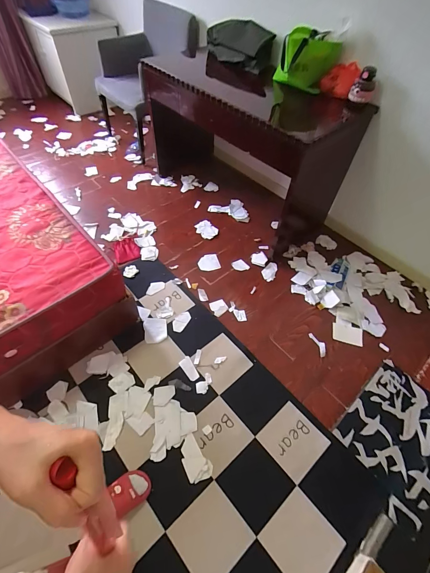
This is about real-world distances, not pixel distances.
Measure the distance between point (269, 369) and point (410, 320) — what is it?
0.814 m

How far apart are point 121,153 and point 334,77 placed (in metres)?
1.563

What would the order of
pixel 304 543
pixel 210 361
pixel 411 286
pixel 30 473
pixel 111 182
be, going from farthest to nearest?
pixel 111 182
pixel 411 286
pixel 210 361
pixel 304 543
pixel 30 473

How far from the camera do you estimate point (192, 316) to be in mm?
1460

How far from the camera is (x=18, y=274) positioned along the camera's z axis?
3.450 feet

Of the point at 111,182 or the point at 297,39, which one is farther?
the point at 111,182

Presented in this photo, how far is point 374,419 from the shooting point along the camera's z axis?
119.9cm

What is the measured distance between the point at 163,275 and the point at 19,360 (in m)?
0.790

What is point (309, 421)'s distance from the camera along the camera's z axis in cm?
118.7

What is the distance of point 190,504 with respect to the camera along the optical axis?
39.56 inches

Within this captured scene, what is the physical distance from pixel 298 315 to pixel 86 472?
53.50 inches

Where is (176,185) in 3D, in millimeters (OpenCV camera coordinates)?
(-278, -730, 2069)

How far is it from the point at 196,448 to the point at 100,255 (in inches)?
33.08

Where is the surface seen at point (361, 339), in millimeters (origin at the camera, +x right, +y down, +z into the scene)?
(725, 261, 1425)

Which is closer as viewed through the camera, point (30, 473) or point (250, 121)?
point (30, 473)

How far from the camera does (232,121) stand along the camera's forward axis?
1.400 metres

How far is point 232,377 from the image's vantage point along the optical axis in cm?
128.1

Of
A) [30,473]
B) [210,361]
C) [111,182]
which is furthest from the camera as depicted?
[111,182]

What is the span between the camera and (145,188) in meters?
2.023

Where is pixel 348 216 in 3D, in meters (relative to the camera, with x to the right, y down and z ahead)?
(0.864, -0.451, 1.852)

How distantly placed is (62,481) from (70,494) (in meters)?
0.013

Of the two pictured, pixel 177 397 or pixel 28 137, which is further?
pixel 28 137

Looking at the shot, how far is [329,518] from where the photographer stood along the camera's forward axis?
100.2 cm
